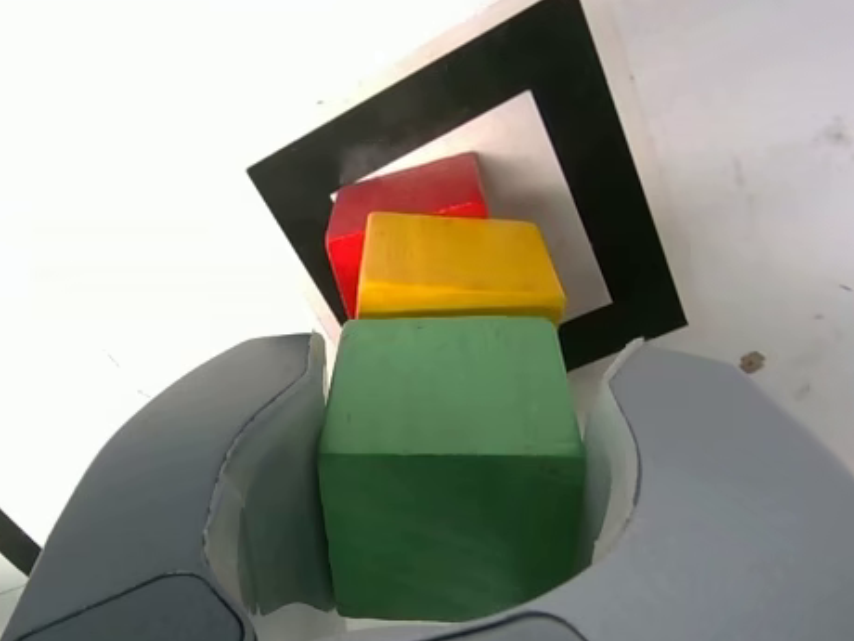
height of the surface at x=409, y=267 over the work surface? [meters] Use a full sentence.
Measured up from the work surface, the surface at x=409, y=267 is at 0.071 m.
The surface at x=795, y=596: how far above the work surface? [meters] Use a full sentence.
Relative to the work surface, the height of the surface at x=795, y=596 is 0.165 m.
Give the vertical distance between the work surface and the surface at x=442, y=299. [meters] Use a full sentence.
Relative to the work surface, the height of the surface at x=442, y=299 is 0.081 m.
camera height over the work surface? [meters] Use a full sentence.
The camera is 0.209 m above the work surface.
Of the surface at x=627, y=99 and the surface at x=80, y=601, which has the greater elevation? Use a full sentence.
The one that's higher is the surface at x=80, y=601.
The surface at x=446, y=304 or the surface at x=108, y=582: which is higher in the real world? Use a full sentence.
The one that's higher is the surface at x=108, y=582.
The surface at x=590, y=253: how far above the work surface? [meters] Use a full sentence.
The surface at x=590, y=253 is 0.000 m above the work surface.
